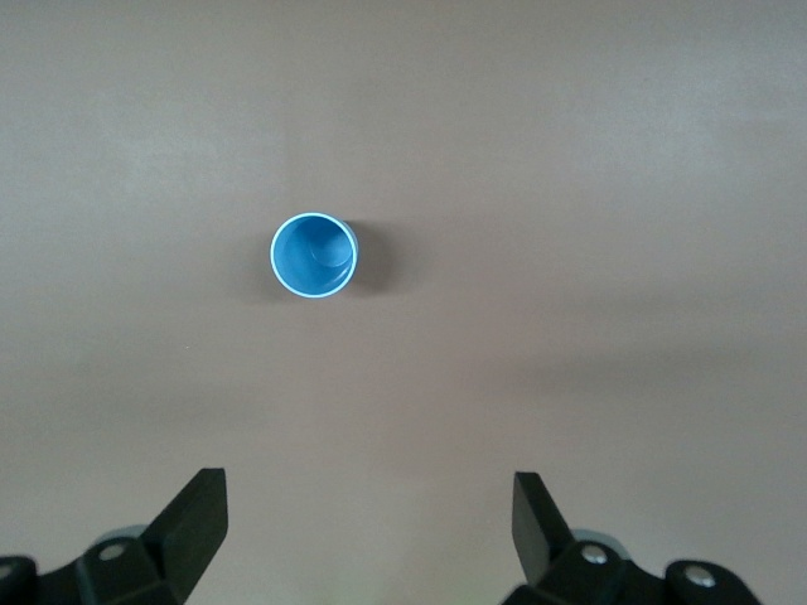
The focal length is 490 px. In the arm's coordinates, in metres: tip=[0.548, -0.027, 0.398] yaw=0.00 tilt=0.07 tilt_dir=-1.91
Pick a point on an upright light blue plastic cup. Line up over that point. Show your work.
Upright light blue plastic cup: at (315, 256)
Spot straight below the gripper: (401, 294)
Offset right in the image ≈ -0.095 m
Offset up in the image ≈ 0.044 m
Image right, in the arm's axes = (cos(yaw), sin(yaw)) = (cos(0.00), sin(0.00)) = (1.000, 0.000)
Image up, in the arm's axes = (-sin(yaw), cos(yaw)) = (0.000, 1.000)
Move = offset right * image right + offset up * image up = -0.095 * (1.000, 0.000) + 0.044 * (0.000, 1.000) = (-0.095, 0.044) m
Goal = tip + move = (0.548, -0.027) + (-0.095, 0.044) = (0.453, 0.017) m
Distance to move = sqrt((-0.095)^2 + 0.044^2) = 0.105 m
Already lined up (within 0.02 m)? 0.105 >= 0.02, so no
